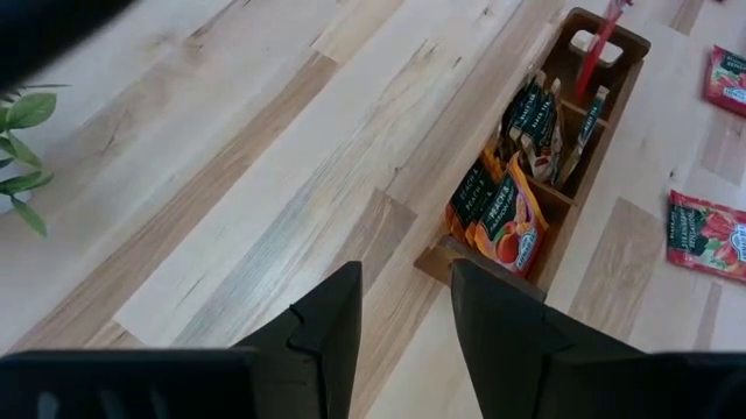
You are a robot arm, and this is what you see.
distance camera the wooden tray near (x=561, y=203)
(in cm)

25.5cm

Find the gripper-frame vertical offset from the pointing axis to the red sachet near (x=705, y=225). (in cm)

down: 5.9cm

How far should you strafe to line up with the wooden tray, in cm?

right: 11.5cm

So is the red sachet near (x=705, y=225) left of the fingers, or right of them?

right

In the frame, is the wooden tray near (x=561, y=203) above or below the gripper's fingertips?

above

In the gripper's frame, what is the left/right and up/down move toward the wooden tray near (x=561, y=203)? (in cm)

right: 11.5cm, down: 2.5cm

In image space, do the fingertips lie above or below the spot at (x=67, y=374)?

above

